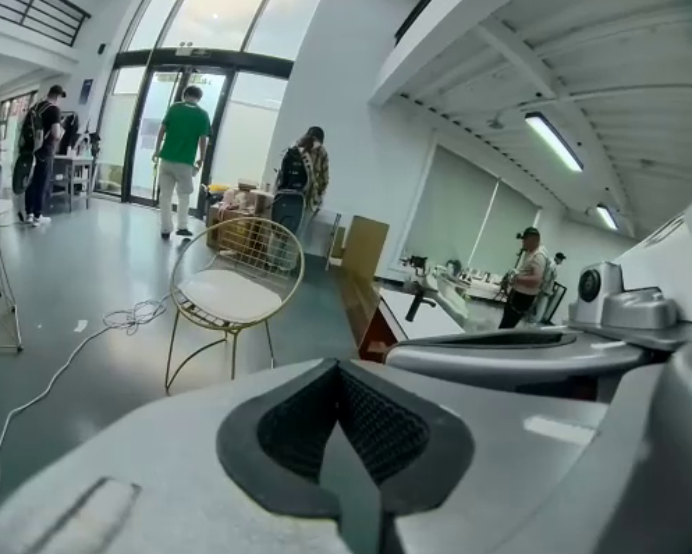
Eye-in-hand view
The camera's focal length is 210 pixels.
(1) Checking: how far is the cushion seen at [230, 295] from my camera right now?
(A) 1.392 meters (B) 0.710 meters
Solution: B
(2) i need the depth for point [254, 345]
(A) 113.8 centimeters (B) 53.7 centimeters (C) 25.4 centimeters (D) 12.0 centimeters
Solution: A
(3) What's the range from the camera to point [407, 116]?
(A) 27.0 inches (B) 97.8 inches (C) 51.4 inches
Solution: B
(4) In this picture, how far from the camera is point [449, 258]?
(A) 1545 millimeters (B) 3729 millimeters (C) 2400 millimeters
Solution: B
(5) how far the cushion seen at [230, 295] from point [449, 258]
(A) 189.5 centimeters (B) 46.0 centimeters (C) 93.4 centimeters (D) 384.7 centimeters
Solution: D
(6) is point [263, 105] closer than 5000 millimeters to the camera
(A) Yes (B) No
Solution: A
